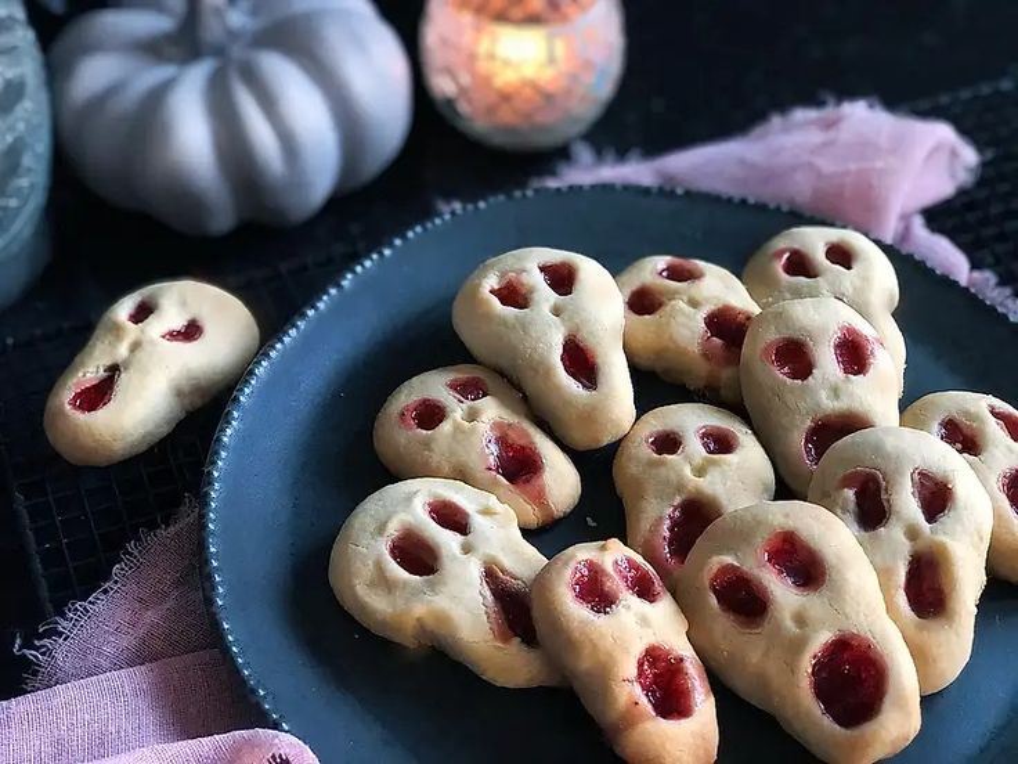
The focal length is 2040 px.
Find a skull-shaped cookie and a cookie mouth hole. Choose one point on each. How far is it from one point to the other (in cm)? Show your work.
Skull-shaped cookie: pixel (914, 536), depth ~ 45.0 cm
Cookie mouth hole: pixel (849, 680), depth ~ 43.3 cm
Offset across the image ~ 3.4 cm
Depth offset = 45.0 - 43.3 = 1.7 cm
Distance = sqrt(offset across the image**2 + depth offset**2) = sqrt(3.4**2 + 1.7**2) = 3.8 cm
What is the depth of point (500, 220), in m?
0.557
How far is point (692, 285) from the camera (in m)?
0.515
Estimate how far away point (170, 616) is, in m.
0.481
